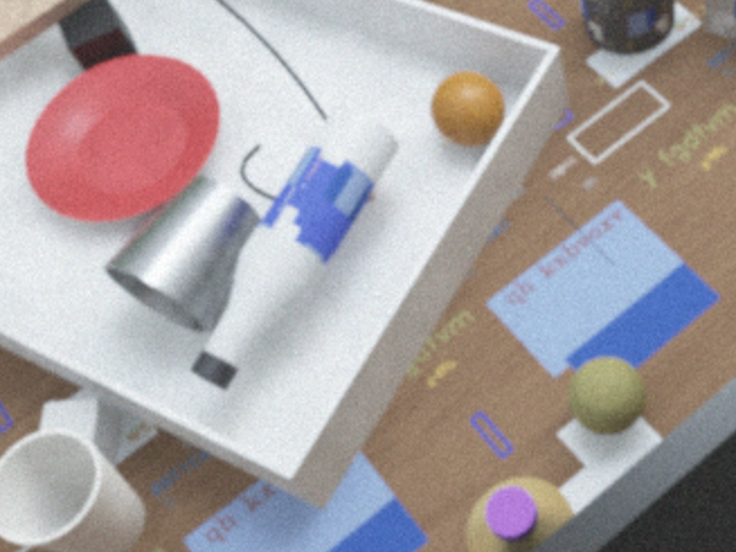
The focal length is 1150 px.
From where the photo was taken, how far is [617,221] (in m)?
0.914

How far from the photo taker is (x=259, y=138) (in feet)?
3.434

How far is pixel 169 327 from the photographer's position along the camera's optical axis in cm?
97.6

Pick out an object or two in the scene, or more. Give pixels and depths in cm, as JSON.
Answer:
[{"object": "plate", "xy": [122, 138], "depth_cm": 108.1}]

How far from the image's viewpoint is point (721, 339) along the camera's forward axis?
2.762 feet

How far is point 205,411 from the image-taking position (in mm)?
930

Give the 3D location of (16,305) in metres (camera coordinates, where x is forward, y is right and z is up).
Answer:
(1.028, -0.288, -0.025)

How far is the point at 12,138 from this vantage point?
1120mm

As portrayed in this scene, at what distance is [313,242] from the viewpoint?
87.8cm

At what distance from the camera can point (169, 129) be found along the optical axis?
42.23 inches

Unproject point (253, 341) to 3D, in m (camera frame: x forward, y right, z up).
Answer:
(0.877, -0.082, -0.049)
